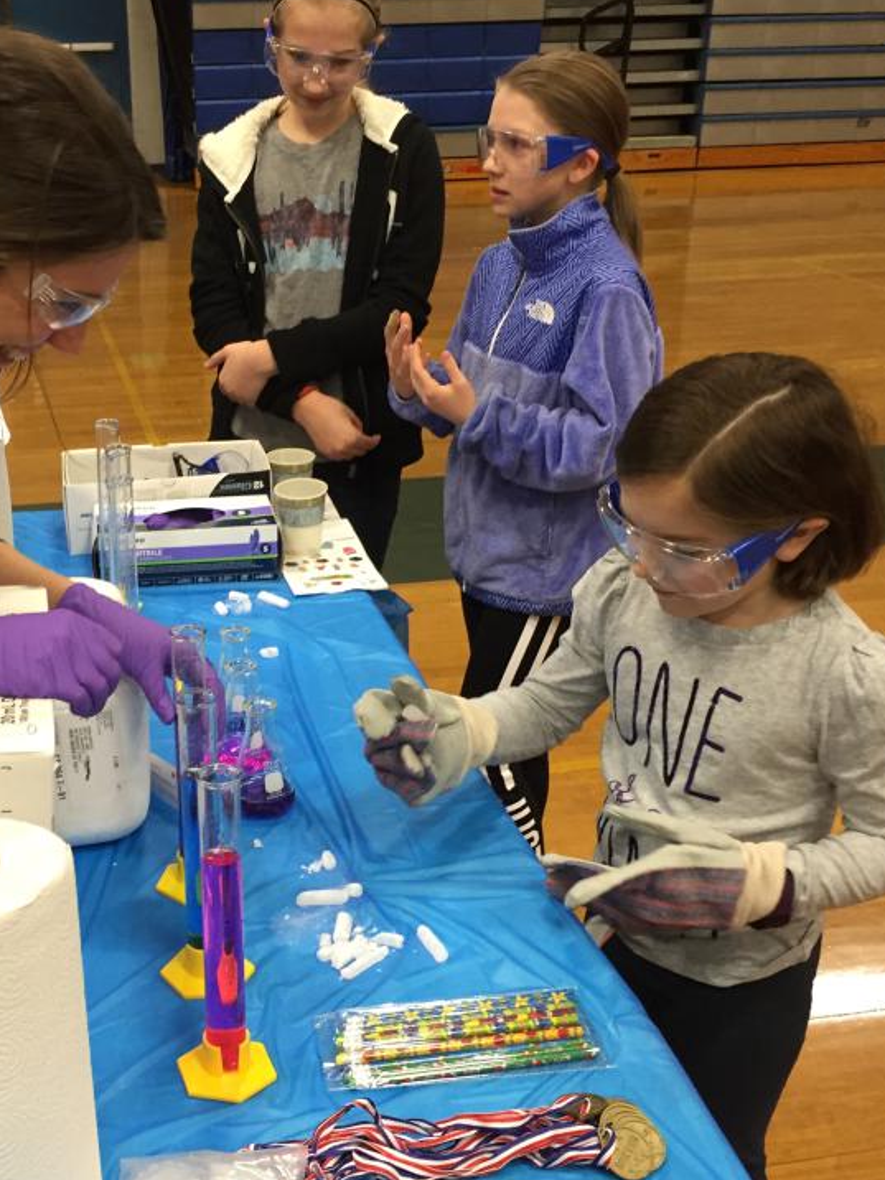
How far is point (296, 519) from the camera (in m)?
2.318
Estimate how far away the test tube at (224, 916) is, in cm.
118.4
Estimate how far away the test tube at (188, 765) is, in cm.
141.2
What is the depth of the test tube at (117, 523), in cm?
210.7
